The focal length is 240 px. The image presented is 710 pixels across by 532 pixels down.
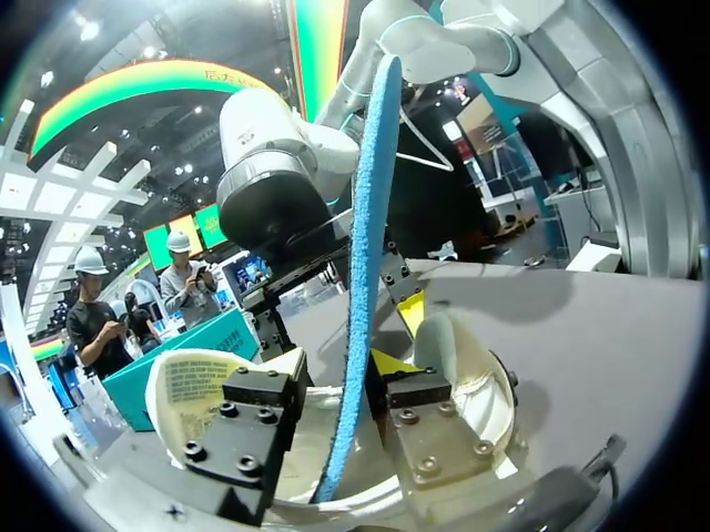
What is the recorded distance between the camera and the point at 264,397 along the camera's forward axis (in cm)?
6.5

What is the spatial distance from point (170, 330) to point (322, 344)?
5.37m

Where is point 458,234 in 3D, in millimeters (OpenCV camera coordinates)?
(1303, -362, 2511)

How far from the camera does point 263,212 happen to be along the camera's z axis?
0.483 feet

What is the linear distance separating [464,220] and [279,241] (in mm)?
2801

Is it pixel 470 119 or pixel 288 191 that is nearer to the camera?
pixel 288 191

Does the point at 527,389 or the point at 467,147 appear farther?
the point at 467,147

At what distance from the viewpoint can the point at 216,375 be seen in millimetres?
93

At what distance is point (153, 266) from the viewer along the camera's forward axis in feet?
15.76

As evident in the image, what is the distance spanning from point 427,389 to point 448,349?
3.0cm

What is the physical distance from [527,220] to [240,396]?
12.584 ft

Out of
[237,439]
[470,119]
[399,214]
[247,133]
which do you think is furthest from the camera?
[470,119]

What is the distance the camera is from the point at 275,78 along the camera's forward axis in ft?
11.42

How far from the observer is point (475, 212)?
2566 millimetres

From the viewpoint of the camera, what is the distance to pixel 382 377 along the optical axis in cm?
8.0

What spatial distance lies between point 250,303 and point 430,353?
14.3 centimetres

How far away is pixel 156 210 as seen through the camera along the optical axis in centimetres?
484.2

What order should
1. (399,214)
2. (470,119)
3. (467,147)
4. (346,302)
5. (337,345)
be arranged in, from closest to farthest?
(337,345) < (346,302) < (399,214) < (470,119) < (467,147)

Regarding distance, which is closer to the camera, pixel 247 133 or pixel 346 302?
pixel 247 133

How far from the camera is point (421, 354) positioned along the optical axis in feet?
0.36

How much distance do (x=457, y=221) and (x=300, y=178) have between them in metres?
2.71

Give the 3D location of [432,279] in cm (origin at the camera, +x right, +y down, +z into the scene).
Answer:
(20.8, 3.5, 54.9)

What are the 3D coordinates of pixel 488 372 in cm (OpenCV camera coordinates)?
(6.3, 4.8, 8.2)
